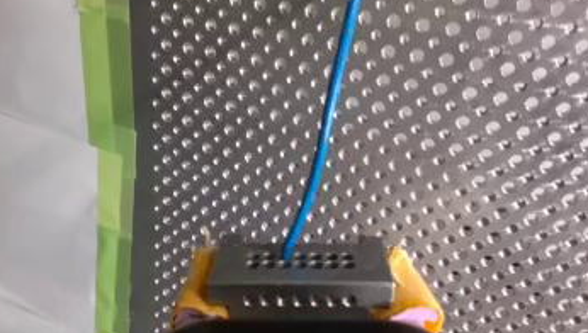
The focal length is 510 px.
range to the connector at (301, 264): 12.0 centimeters
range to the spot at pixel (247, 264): 11.9 centimeters
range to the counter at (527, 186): 36.1 centimeters
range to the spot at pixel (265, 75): 40.4 centimeters
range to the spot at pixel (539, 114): 34.5 centimeters
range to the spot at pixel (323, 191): 41.5 centimeters
